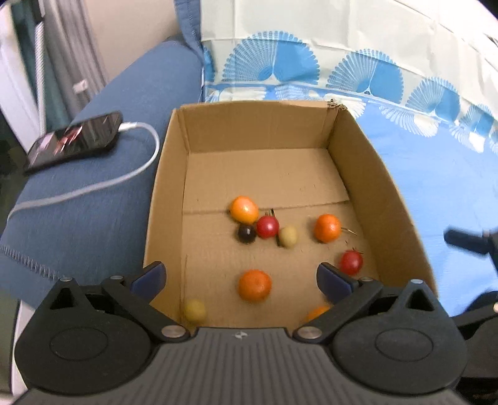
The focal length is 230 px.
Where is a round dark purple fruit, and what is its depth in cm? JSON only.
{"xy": [246, 232], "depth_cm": 30.2}
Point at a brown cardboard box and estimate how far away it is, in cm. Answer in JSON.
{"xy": [303, 160], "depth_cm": 39.9}
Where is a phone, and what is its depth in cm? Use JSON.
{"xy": [92, 137], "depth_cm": 23.2}
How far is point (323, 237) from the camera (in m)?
0.296
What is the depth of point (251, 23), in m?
0.460
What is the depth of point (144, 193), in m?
0.267
